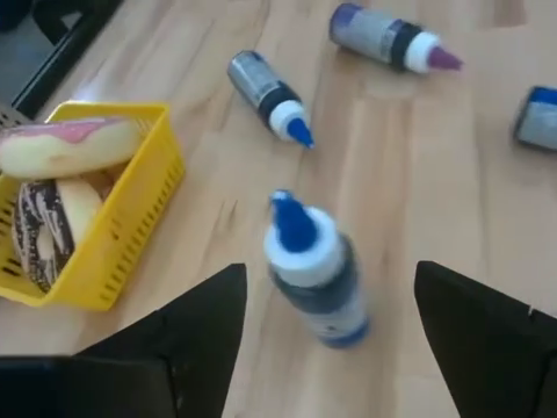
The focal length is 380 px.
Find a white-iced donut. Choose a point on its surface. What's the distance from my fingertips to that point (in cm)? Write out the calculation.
Where the fingertips would meet: at (336, 278), depth ≈ 11.0 cm
White-iced donut: at (65, 149), depth ≈ 21.4 cm
Forward = object depth - fingertip depth = 21.4 - 11.0 = 10.4 cm
Right of the fingertips ≈ -14.6 cm
Down from the fingertips ≈ -5.6 cm
Total distance = √(forward² + right² + down²) = √(10.4² + (-14.6)² + (-5.6)²) = 18.8 cm
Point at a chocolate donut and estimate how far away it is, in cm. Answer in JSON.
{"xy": [58, 203], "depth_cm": 22.5}
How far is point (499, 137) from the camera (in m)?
0.25
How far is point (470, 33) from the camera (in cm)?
31.9
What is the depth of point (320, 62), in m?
0.35
